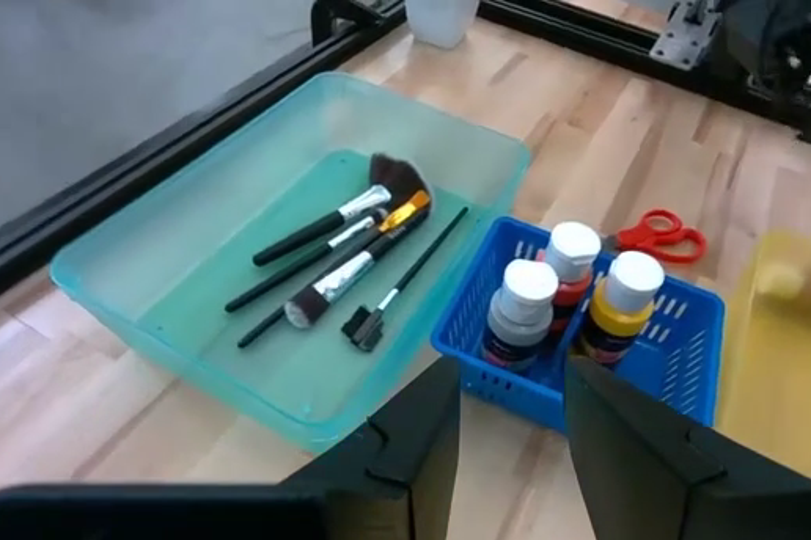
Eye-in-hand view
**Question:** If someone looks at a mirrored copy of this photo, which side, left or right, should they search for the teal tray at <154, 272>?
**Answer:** Right.

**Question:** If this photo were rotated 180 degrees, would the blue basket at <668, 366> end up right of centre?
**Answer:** No.

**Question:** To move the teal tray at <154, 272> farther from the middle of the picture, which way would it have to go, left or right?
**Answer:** Left.

